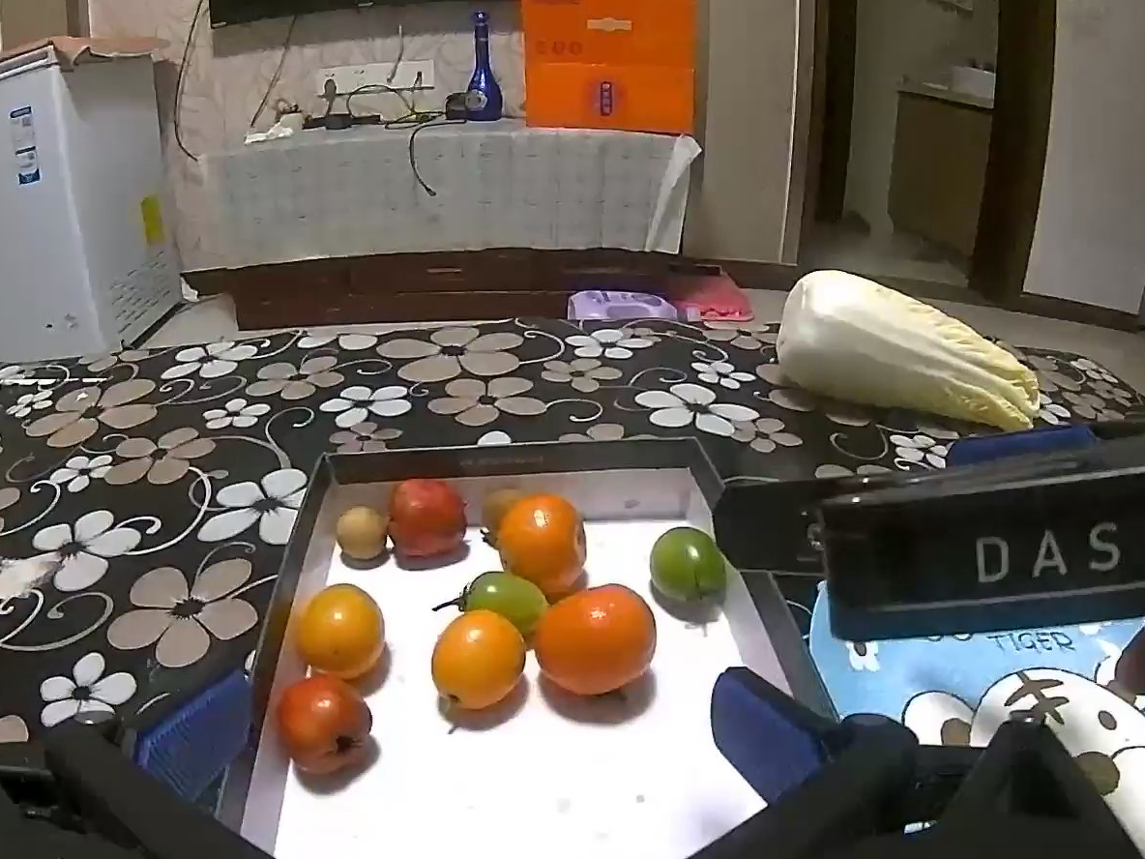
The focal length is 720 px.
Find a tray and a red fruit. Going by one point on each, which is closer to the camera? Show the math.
Tray: pixel (544, 783), depth ≈ 22.1 cm
Red fruit: pixel (426, 516), depth ≈ 30.3 cm
Compare the depths: 22.1 < 30.3
Closer: tray
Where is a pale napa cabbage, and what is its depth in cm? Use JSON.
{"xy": [862, 341], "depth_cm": 40.1}
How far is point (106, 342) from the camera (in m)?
1.640
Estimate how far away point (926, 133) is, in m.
2.517
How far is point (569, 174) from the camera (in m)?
1.583
